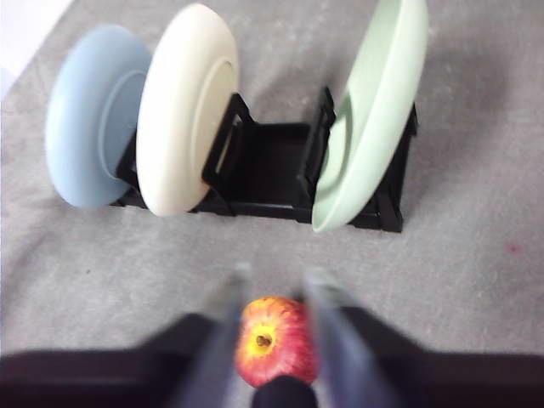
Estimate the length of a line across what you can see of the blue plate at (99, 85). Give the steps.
True size ≈ 18.2 cm
Opposite edges: (78, 205), (109, 25)
Size in the image = √((109 - 78)² + (205 - 25)²) = 183 px
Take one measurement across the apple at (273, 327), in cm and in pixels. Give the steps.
True size ≈ 5.5 cm
Opposite edges: (271, 296), (277, 375)
Size in the image = √((277 - 271)² + (375 - 296)²) = 79 px
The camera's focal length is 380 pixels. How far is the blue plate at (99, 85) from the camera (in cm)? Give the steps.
Distance from the camera = focal length · true size / size in the image = 380 · 18.2 / 183 = 37.8 cm
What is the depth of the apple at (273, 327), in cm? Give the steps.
Distance from the camera = focal length · true size / size in the image = 380 · 5.5 / 79 = 26.5 cm
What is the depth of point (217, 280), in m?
0.391
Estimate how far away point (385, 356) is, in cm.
7.0
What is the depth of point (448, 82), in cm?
39.1
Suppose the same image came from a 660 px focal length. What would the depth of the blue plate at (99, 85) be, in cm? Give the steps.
Distance from the camera = focal length · true size / size in the image = 660 · 18.2 / 183 = 65.6 cm
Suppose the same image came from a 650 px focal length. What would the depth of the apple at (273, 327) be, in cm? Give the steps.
Distance from the camera = focal length · true size / size in the image = 650 · 5.5 / 79 = 45.3 cm
